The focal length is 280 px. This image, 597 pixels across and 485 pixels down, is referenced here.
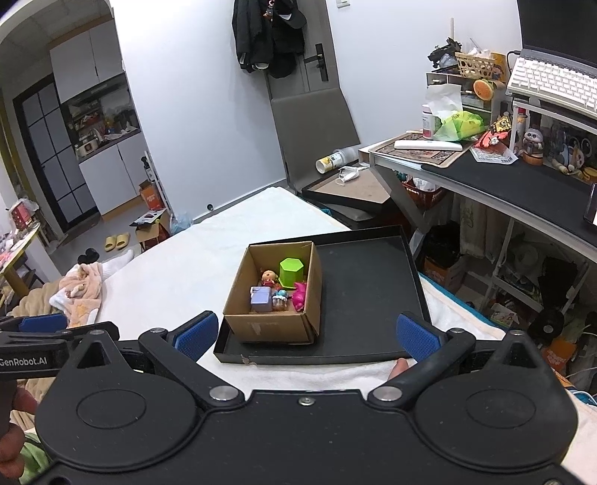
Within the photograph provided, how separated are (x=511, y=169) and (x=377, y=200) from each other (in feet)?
1.515

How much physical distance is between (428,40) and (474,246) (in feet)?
2.242

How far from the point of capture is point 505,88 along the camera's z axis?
52.2cm

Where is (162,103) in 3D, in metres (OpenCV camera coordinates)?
(-0.864, -0.860, 1.349)

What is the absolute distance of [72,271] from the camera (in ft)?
2.271

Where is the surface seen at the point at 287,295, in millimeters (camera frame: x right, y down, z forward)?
(-39, 98, 555)

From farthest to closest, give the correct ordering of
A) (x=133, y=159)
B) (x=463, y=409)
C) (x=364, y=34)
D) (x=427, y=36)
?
(x=133, y=159) > (x=364, y=34) > (x=427, y=36) > (x=463, y=409)

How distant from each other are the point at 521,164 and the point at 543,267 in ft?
1.255

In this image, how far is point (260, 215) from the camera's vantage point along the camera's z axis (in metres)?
0.896

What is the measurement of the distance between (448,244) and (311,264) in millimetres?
620

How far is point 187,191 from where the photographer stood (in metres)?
1.697

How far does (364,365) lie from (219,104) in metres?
1.706

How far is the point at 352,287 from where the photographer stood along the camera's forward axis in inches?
22.51

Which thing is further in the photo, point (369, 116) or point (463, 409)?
point (369, 116)

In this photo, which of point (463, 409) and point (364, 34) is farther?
point (364, 34)

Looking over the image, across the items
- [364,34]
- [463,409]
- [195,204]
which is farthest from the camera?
[195,204]

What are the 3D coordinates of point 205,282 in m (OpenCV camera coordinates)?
(-0.255, 0.092, 0.667)

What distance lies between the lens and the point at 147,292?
0.677 m

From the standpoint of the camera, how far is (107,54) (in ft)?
5.535

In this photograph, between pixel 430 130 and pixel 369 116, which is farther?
pixel 369 116

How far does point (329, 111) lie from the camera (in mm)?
1114

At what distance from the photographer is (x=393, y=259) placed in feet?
1.992

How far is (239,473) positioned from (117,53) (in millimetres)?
3179
